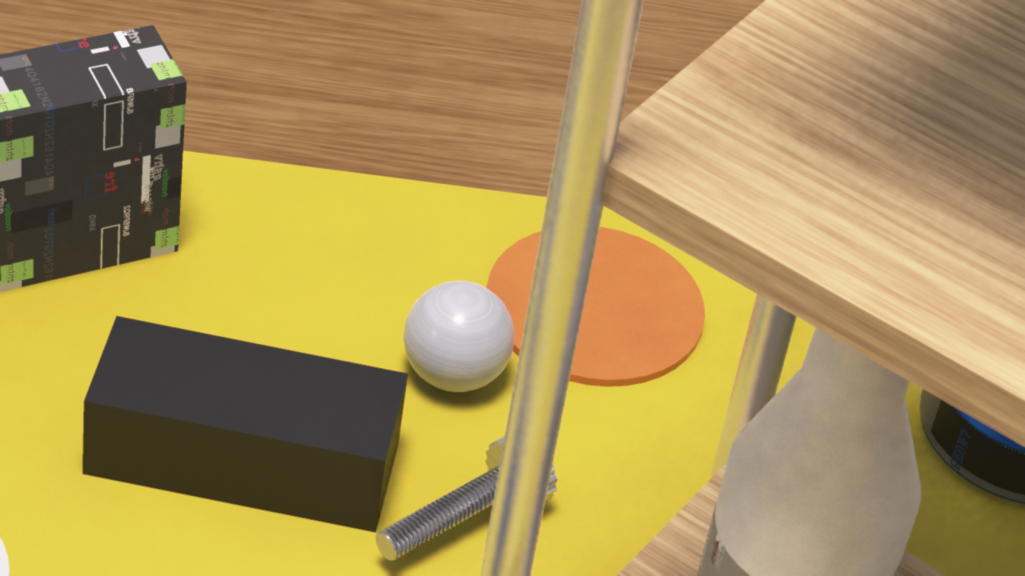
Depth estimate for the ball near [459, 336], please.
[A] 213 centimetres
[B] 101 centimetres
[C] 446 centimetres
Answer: [B]
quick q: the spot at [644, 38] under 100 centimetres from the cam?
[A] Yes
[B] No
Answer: [B]
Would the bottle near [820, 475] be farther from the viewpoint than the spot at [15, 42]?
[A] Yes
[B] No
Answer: [B]
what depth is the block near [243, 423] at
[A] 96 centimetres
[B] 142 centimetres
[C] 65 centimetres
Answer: [A]
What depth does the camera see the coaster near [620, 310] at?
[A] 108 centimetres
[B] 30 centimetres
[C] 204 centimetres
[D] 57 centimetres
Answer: [A]
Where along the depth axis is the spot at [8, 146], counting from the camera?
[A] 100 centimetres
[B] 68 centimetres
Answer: [A]
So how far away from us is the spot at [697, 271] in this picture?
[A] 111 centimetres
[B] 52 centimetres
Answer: [A]
